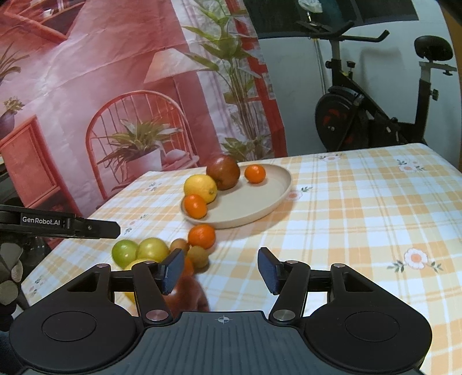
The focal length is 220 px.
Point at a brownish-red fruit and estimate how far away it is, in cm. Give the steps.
Pixel: (223, 168)
Endpoints: (214, 158), (235, 185)
Size in pixels = √((235 − 214)² + (185 − 158)²) = 34 px
Physical size ≈ 6.4 cm
Distance = focal length × physical size / size in pixels = 220 × 6.4 / 34 = 41.4 cm
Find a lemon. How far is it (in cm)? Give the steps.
Pixel: (202, 185)
Endpoints: (185, 181), (216, 192)
Size in pixels = √((216 − 185)² + (192 − 181)²) = 33 px
Physical size ≈ 5.9 cm
Distance = focal length × physical size / size in pixels = 220 × 5.9 / 33 = 39.3 cm
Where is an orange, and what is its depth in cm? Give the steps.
Pixel: (201, 234)
Endpoints: (188, 232), (215, 239)
Size in pixels = √((215 − 188)² + (239 − 232)²) = 28 px
Physical size ≈ 3.6 cm
Distance = focal length × physical size / size in pixels = 220 × 3.6 / 28 = 28.3 cm
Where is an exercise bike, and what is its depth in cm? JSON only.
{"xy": [348, 119], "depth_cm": 102.8}
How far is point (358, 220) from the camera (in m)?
0.232
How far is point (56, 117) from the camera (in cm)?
55.2
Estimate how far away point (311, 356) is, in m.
0.039
